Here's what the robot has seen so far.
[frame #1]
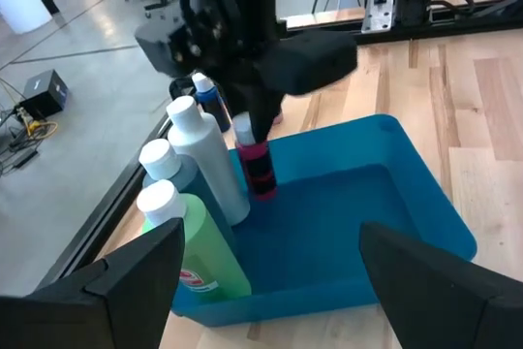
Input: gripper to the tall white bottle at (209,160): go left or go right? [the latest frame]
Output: left
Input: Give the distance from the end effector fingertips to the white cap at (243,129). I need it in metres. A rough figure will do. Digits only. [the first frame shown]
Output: 0.20
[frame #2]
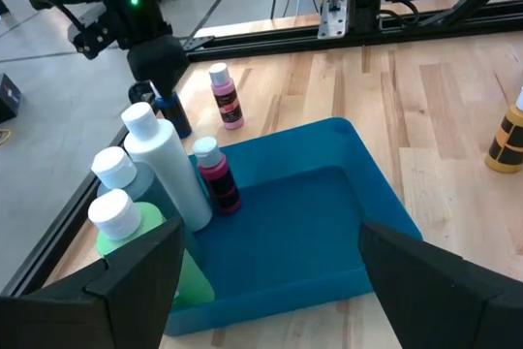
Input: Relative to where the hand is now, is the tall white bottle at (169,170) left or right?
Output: left
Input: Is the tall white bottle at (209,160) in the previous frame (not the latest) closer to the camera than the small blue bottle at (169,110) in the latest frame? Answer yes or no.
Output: yes
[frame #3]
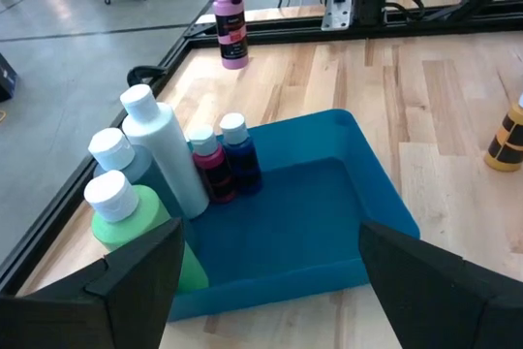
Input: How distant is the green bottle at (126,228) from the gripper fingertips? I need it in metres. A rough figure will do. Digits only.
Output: 0.13
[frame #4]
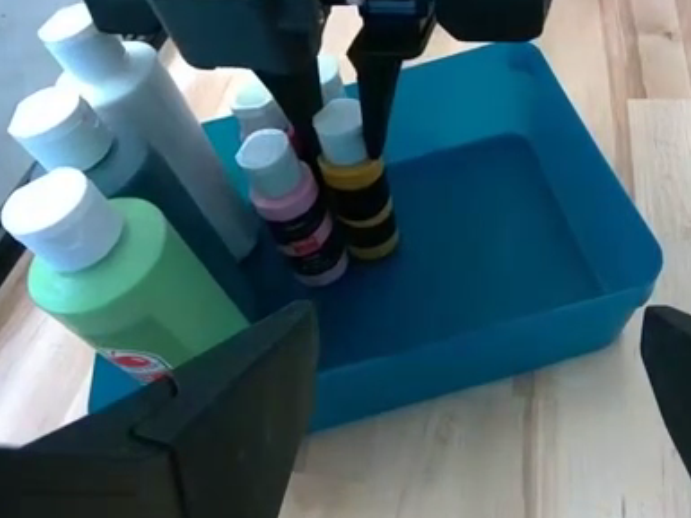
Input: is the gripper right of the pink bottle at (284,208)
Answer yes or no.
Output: yes
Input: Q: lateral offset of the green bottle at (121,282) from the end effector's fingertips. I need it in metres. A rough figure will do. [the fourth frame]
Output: 0.11 left
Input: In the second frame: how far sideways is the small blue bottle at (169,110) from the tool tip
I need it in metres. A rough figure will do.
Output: 0.12 left
